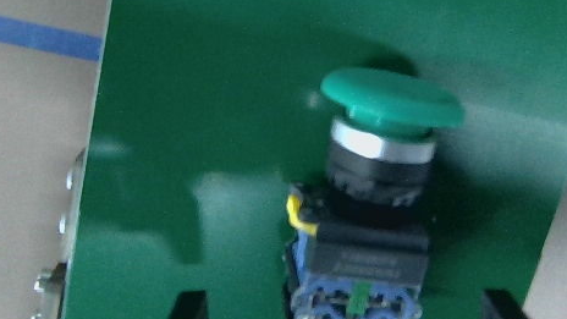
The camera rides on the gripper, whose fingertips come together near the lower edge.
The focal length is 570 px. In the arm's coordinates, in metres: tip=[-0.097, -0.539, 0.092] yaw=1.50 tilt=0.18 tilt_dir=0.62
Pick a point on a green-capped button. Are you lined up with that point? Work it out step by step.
Green-capped button: at (389, 103)
Spot straight below the gripper: (347, 308)
Error right in the picture: about 0.012 m
Error up in the picture: about 0.059 m
Picture right, in the arm's axes = (cos(yaw), sin(yaw)) = (cos(1.50), sin(1.50)) = (0.071, 0.997)
Picture up, in the arm's axes = (-sin(yaw), cos(yaw)) = (-0.997, 0.071)
Move = error right * picture right + error up * picture up = 0.012 * (0.071, 0.997) + 0.059 * (-0.997, 0.071) = (-0.058, 0.016) m
Goal = tip + move = (-0.097, -0.539) + (-0.058, 0.016) = (-0.155, -0.523) m
Distance to move = sqrt((-0.058)^2 + 0.016^2) = 0.060 m
Lined up (within 0.02 m)? 0.060 >= 0.02, so no
